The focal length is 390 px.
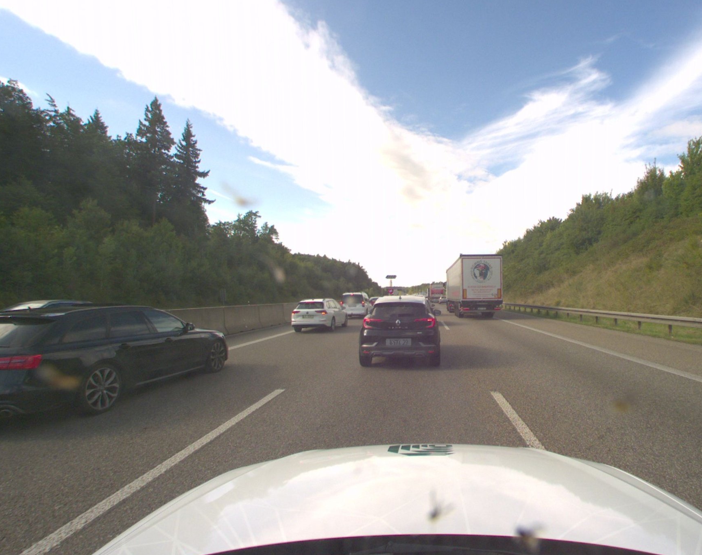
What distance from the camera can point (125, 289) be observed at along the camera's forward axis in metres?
43.2

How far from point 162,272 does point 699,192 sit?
54.9 meters

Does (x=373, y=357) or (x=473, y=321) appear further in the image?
(x=473, y=321)

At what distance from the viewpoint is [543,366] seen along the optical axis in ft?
25.3

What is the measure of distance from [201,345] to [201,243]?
6674 cm

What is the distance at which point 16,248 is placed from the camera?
35.9 metres

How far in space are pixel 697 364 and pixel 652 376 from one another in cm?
200

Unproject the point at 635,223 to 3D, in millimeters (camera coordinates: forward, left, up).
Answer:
(38779, -31088, 5878)

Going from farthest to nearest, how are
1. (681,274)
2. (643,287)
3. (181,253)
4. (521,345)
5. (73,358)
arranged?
1. (181,253)
2. (643,287)
3. (681,274)
4. (521,345)
5. (73,358)

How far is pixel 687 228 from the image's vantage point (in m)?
27.5

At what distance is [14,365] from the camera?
16.7 ft

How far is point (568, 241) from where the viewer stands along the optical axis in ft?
167

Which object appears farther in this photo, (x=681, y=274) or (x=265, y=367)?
(x=681, y=274)

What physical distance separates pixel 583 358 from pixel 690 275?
17513 millimetres

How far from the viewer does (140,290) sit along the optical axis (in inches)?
1816

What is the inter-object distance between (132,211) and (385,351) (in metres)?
69.9

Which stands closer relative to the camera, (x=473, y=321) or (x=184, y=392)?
(x=184, y=392)

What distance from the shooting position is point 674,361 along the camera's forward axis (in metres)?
7.56

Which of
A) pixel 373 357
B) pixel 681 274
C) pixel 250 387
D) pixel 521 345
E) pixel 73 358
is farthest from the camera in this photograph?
pixel 681 274

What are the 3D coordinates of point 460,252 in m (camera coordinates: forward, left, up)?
(23.20, -6.77, 1.46)

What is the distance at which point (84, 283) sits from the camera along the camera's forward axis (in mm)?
40364

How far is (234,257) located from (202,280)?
88.1ft

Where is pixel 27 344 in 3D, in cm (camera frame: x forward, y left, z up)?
(523, 366, -79)
